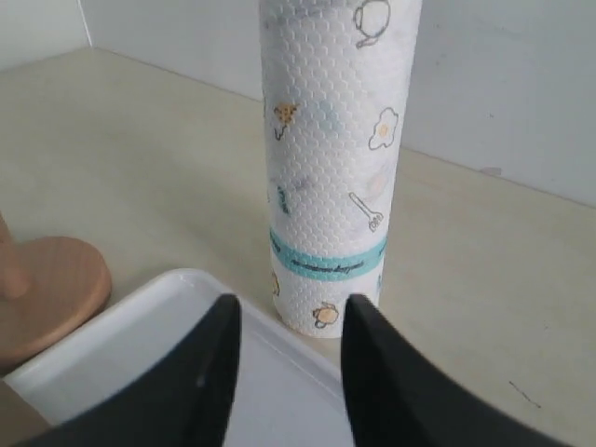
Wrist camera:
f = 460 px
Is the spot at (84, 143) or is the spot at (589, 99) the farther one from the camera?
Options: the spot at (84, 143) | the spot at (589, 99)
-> the spot at (84, 143)
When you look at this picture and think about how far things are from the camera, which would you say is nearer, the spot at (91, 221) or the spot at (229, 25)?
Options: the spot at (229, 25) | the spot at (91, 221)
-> the spot at (91, 221)
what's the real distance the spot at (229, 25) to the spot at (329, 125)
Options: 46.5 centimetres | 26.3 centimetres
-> 46.5 centimetres
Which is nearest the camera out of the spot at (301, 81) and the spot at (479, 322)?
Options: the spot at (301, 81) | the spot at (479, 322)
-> the spot at (301, 81)
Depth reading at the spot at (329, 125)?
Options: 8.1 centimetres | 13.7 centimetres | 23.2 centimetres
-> 23.2 centimetres
